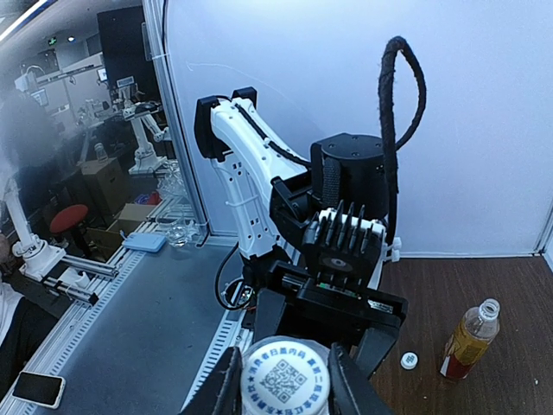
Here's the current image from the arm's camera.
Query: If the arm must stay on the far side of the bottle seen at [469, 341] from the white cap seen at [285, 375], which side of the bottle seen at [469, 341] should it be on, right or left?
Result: right
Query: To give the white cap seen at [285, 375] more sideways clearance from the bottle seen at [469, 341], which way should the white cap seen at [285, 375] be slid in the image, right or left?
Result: left
